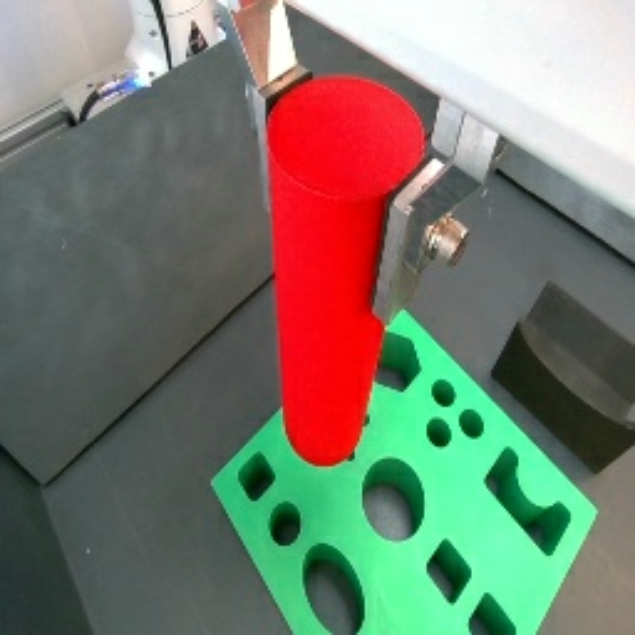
[request] what is the distance from camera to the green block seen at column 410, row 509 minus the distance to the red cylinder seen at column 331, row 274
[reply] Along the optical axis, the green block seen at column 410, row 509 is offset behind the red cylinder seen at column 331, row 274 by 9 in.
[request] How far is the surface at column 159, row 326 from where the picture was taken?
[reply] Measured from the camera, the surface at column 159, row 326 is 17 in away.
[request] Out of the surface at column 499, row 43 and the surface at column 576, row 346, which is closer in?
[reply] Comparing how far the surface at column 499, row 43 and the surface at column 576, row 346 are from the camera, the nearer is the surface at column 499, row 43.
